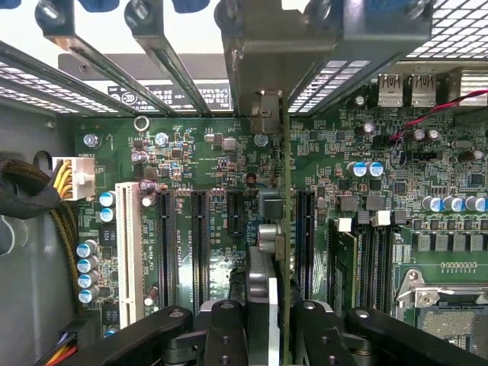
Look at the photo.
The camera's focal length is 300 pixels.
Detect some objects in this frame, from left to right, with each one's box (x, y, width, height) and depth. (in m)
- black cable bundle: [0, 158, 78, 139], 0.132 m
- white power connector: [53, 157, 42, 44], 0.161 m
- green computer motherboard: [76, 107, 412, 250], 0.161 m
- silver coin cell battery: [76, 239, 22, 19], 0.171 m
- silver coin cell battery: [77, 255, 21, 19], 0.172 m
- red wire: [390, 89, 98, 51], 0.141 m

